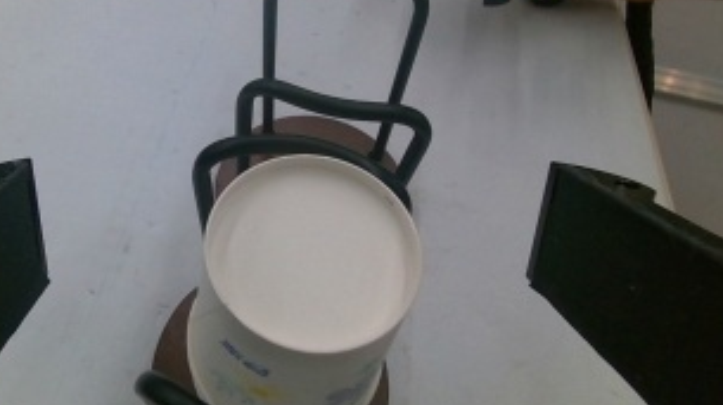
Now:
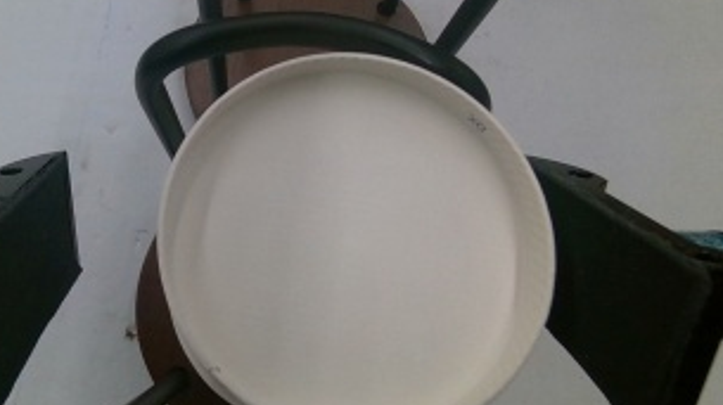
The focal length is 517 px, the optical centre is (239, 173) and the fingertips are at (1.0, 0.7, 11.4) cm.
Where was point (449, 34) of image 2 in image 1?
[402, 168]
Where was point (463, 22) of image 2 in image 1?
[409, 161]
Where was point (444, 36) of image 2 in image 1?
[399, 170]
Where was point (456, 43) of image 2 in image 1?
[406, 175]
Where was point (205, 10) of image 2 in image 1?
[239, 132]
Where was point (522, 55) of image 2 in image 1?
[481, 202]
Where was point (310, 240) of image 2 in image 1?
[289, 260]
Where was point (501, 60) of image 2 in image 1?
[464, 204]
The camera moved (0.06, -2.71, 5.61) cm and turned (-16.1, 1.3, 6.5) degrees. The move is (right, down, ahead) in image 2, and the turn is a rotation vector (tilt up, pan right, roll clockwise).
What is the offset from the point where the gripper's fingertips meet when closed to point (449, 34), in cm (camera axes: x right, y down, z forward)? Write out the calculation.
Match in image 1: (402, 168)
Lens distortion: small
Without the rotation = (402, 168) rotated by (16.1, -1.3, -6.5) degrees = (387, 0)
Parallax in x = 387 − 449 = -62 px
Pixels from centre = 387 − 239 = 148 px
Depth = (focal length × move right − pixels from centre × move ahead) / parallax = (517 × 0.06 − 148 × 5.61) / (-62) = (31.02 − 830.28) / (-62) = -799.26 / (-62) = 12.9 cm
Right of the camera = (x − centre x) × depth / focal length = (449 − 239) × 12.9 / 517 = 5.2 cm
Down from the camera = (y − centre y) × depth / focal length = (34 − 173) × 12.9 / 517 = -3.5 cm
Offset = (right, down, depth) − fingertips = (5.2, -3.5, 12.9) − (1.0, 0.7, 11.4) = (4.2, -4.2, 1.5) cm
Between the fingers? no
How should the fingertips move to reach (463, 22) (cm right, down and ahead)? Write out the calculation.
Match in image 1: (409, 161)
Lens distortion: small
Without the rotation = (409, 161) rotated by (16.1, -1.3, -6.5) degrees = (394, -8)
Parallax in x = 394 − 463 = -69 px
Pixels from centre = 394 − 239 = 155 px
Depth = (focal length × move right − pixels from centre × move ahead) / parallax = (517 × 0.06 − 155 × 5.61) / (-69) = (31.02 − 869.55) / (-69) = -838.53 / (-69) = 12.2 cm
Right of the camera = (x − centre x) × depth / focal length = (463 − 239) × 12.2 / 517 = 5.3 cm
Down from the camera = (y − centre y) × depth / focal length = (22 − 173) × 12.2 / 517 = -3.6 cm
Offset = (right, down, depth) − fingertips = (5.3, -3.6, 12.2) − (1.0, 0.7, 11.4) = (4.3, -4.3, 0.8) cm
Between the fingers? no
